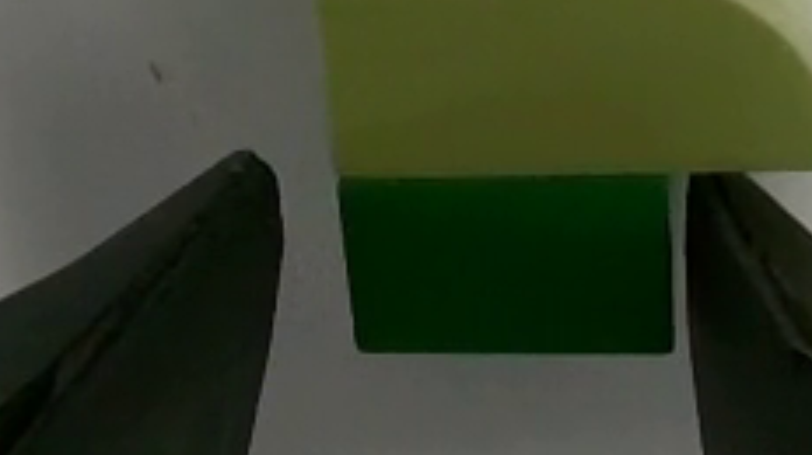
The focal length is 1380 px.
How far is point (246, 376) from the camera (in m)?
0.136
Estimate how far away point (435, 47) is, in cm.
12.3
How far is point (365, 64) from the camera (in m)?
0.125
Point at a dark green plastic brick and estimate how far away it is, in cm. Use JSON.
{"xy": [509, 267], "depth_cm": 13.2}
